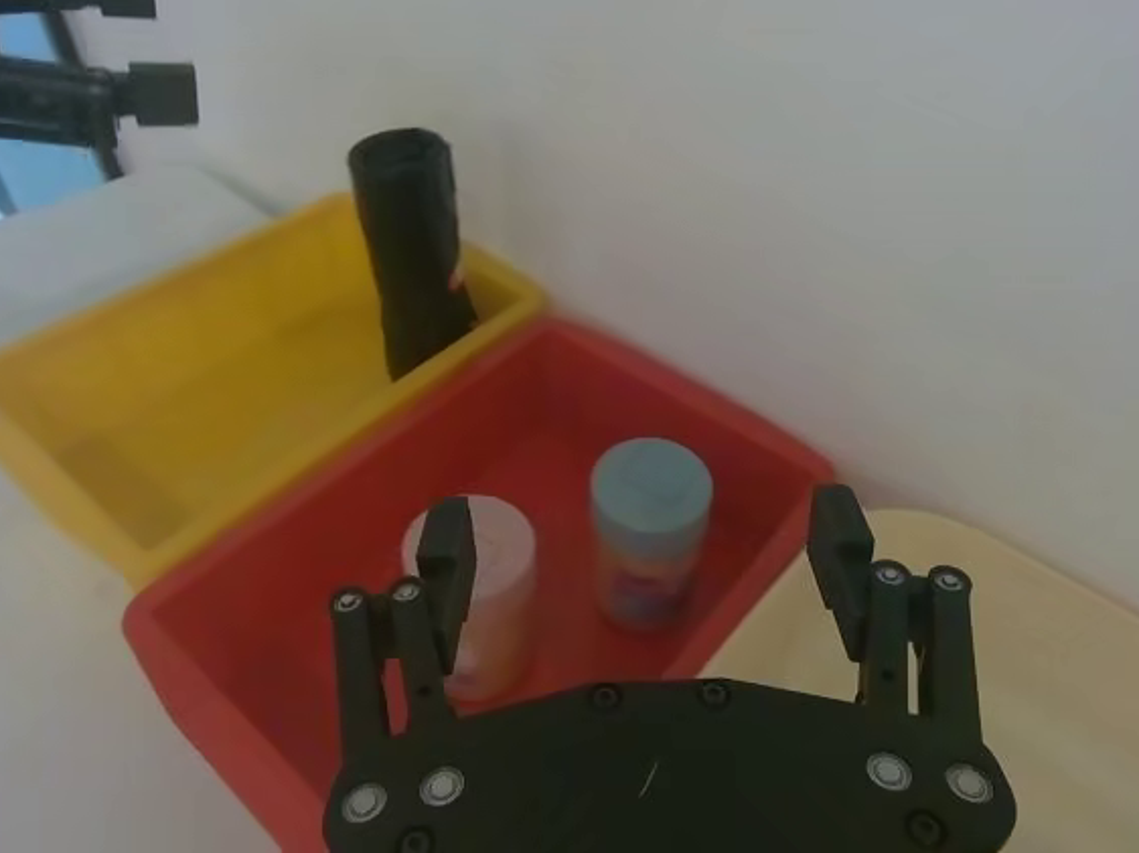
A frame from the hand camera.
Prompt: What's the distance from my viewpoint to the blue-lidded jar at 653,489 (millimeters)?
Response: 319

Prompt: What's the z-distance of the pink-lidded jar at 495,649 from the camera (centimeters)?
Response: 30.4

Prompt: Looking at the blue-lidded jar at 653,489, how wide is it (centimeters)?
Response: 4.3

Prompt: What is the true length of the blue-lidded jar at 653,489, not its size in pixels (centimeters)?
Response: 8.6

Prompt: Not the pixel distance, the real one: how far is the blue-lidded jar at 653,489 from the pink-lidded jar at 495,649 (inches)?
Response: 3.4

